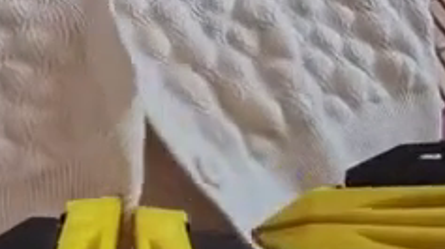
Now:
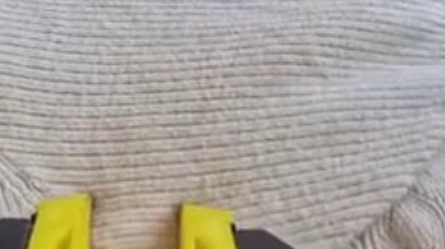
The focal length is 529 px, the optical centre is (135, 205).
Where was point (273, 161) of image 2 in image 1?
out of view
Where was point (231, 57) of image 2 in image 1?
out of view
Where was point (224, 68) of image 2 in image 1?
out of view
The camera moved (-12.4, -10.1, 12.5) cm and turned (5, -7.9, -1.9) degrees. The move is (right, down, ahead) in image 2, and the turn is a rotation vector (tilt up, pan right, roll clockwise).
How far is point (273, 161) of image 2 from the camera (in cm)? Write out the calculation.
Match in image 1: out of view, so can't triangulate
Estimated depth ≈ 20.8 cm
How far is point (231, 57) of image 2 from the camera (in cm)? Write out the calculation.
Match in image 1: out of view, so can't triangulate
Estimated depth ≈ 23.1 cm
